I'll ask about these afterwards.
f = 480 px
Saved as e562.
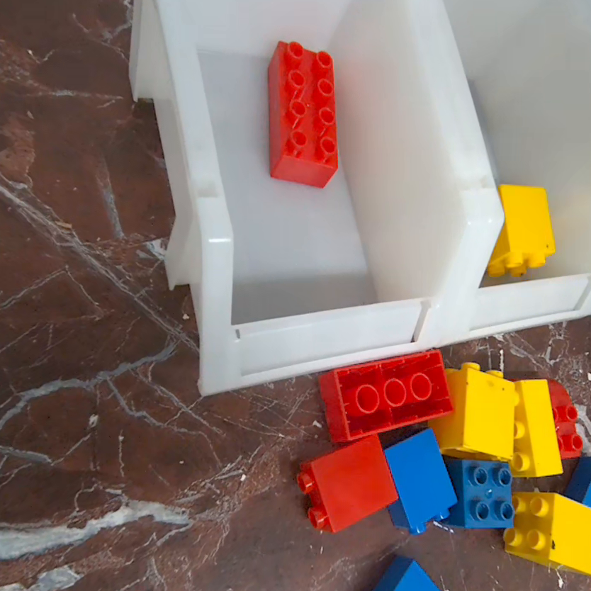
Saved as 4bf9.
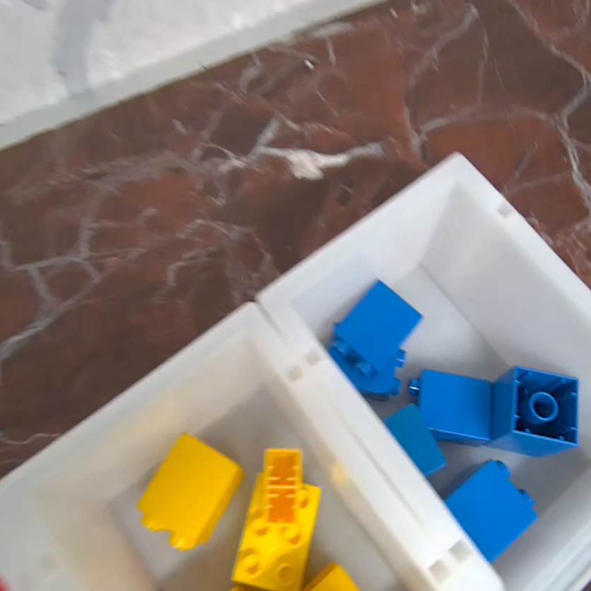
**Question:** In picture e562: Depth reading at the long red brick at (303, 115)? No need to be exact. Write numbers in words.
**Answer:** Two hundred forty-two millimetres.

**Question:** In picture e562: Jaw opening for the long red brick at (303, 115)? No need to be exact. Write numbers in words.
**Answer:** Thirty-four millimetres.

